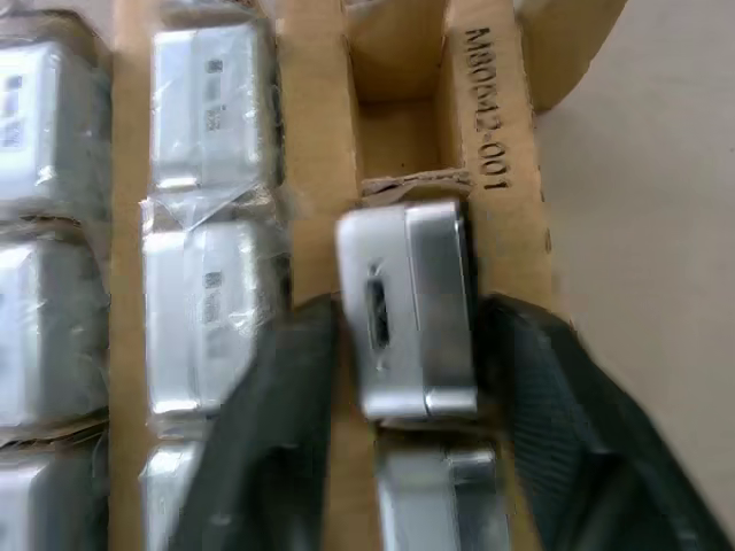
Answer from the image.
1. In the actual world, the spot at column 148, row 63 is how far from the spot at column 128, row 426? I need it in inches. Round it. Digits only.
4
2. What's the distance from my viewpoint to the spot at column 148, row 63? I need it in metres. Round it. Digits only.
0.11
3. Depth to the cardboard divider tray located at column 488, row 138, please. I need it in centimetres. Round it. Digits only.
11
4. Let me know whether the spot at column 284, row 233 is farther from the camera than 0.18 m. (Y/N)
N
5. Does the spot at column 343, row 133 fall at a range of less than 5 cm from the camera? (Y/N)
N
